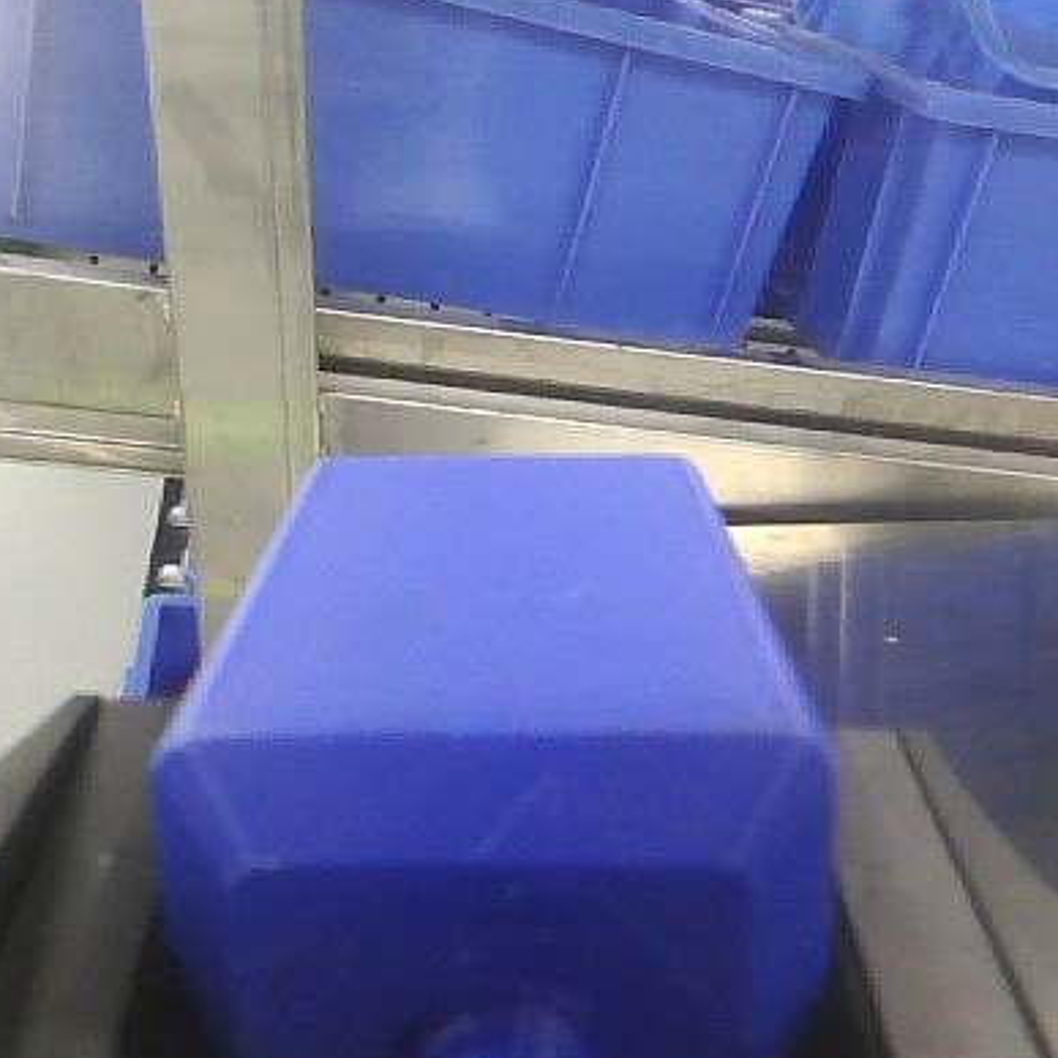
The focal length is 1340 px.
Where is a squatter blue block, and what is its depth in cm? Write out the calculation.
Position in the image: (494, 759)
Edge pixels: (159, 843), (830, 843)
Size in pixels = 830 − 159 = 671 px
True size ≈ 4.0 cm
Depth = focal length × true size ÷ size in pixels = 1340 × 4.0 ÷ 671 = 8.0 cm
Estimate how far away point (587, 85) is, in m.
0.701
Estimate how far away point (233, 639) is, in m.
0.095
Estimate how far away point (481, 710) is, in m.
0.081
